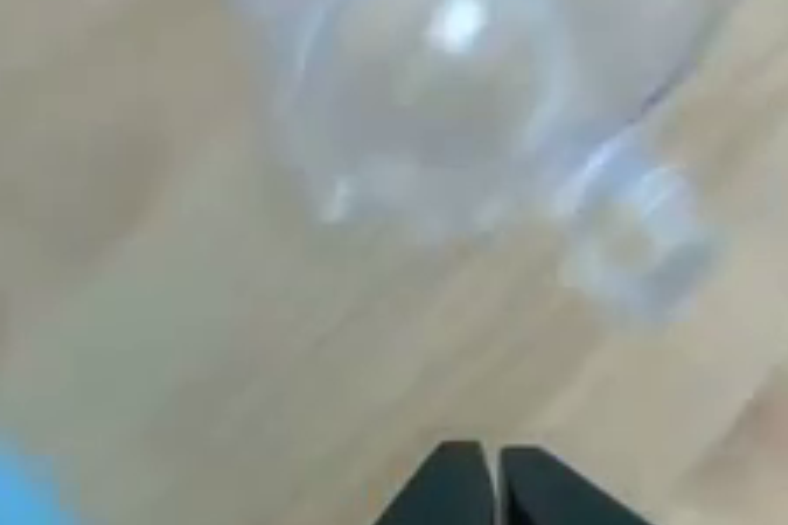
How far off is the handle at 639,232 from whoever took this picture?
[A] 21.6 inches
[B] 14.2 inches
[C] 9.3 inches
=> C
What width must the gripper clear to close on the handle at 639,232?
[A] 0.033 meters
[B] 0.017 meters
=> A
